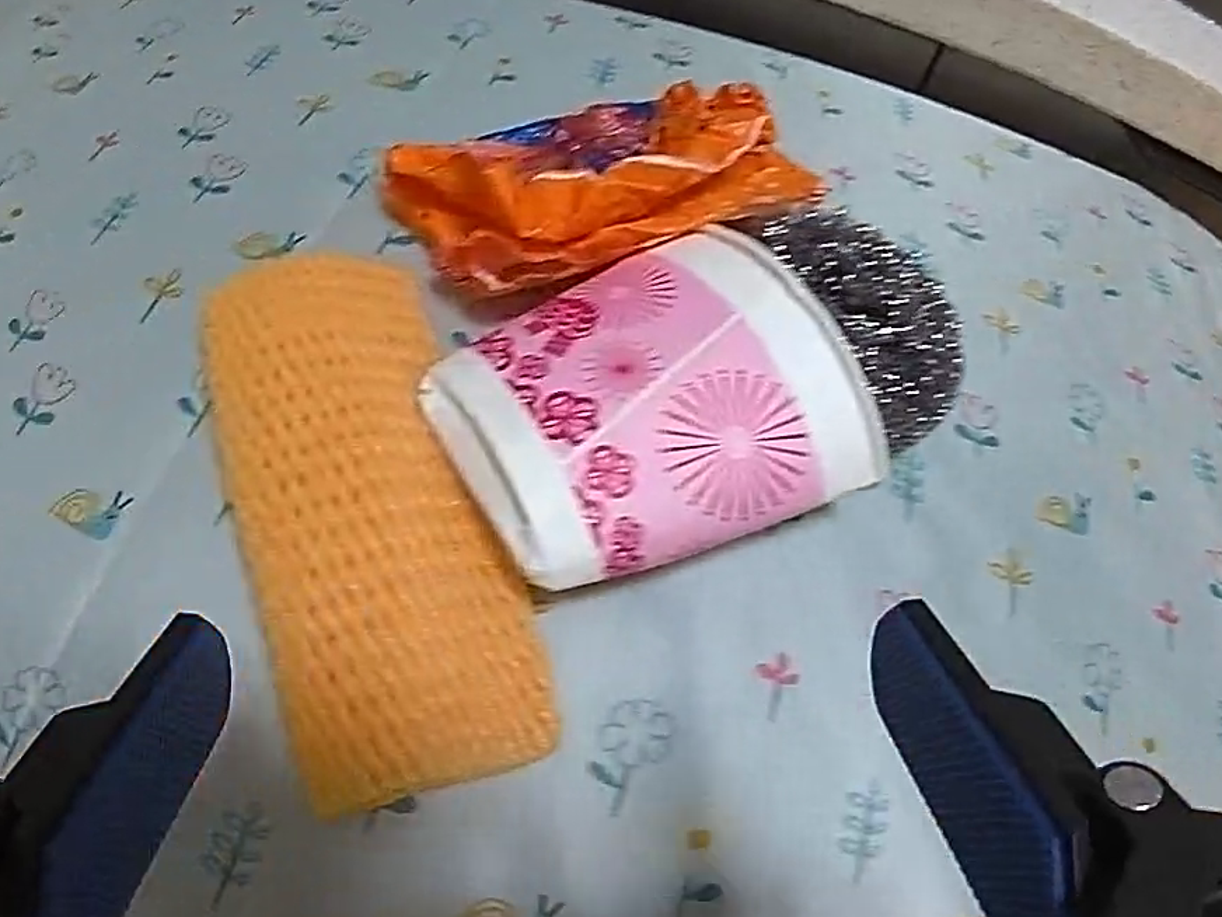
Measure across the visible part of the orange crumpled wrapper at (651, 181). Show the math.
True size ~ 11.1 cm
Edge pixels: (412, 233), (783, 153)
Size in pixels = sqrt((783 - 412)**2 + (233 - 153)**2) = 380 px
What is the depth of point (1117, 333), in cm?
27.6
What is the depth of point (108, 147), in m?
0.27
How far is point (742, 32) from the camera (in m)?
0.37
